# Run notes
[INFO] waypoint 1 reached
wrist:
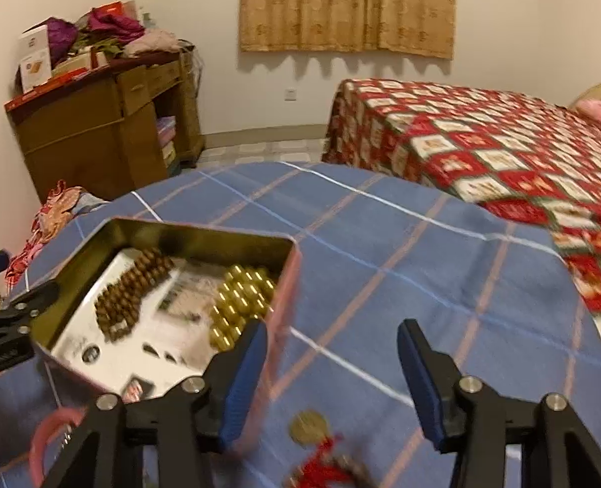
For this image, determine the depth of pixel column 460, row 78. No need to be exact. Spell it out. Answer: one hundred ninety-two centimetres
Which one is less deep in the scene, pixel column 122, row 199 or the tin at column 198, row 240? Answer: the tin at column 198, row 240
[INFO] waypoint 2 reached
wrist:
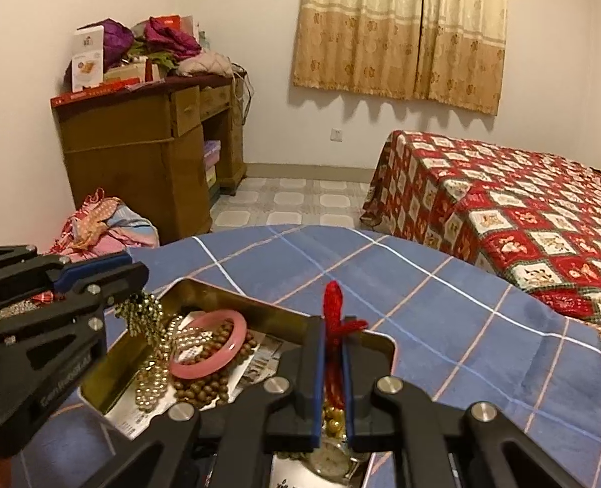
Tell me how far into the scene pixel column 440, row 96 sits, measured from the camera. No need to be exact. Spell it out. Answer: one hundred seventy-seven centimetres
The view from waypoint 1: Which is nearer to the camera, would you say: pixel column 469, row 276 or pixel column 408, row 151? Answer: pixel column 469, row 276
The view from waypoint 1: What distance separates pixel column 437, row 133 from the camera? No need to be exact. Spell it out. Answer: fifty-six centimetres
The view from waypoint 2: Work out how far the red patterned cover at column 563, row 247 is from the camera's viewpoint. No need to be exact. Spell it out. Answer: forty centimetres
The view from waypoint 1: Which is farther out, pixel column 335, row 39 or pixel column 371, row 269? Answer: pixel column 335, row 39
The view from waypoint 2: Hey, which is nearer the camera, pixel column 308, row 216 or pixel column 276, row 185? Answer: pixel column 308, row 216
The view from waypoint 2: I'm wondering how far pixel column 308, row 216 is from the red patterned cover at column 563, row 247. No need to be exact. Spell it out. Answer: one hundred forty-six centimetres
